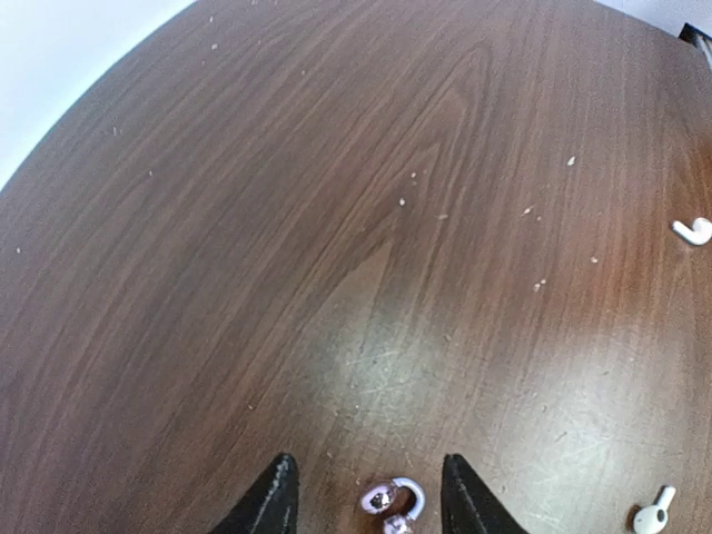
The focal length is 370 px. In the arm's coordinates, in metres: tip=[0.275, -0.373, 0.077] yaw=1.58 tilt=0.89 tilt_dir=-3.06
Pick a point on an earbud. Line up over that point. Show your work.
Earbud: pixel (379, 497)
Where the gripper would land: (382, 463)
Gap right in the image ≈ -0.001 m
Gap up in the image ≈ -0.017 m
Image right, in the arm's axes = (cos(yaw), sin(yaw)) = (cos(1.58), sin(1.58)) = (-0.009, 1.000)
Image up, in the arm's axes = (-sin(yaw), cos(yaw)) = (-1.000, -0.009)
Move = gap right × image right + gap up × image up = -0.001 × (-0.009, 1.000) + (-0.017) × (-1.000, -0.009) = (0.017, -0.001) m
Goal = tip + move = (0.275, -0.373) + (0.017, -0.001) = (0.292, -0.374) m
Length of the move = √(0.017² + (-0.001)²) = 0.017 m
Lined up already (within 0.02 m)? 0.017 < 0.02, so yes
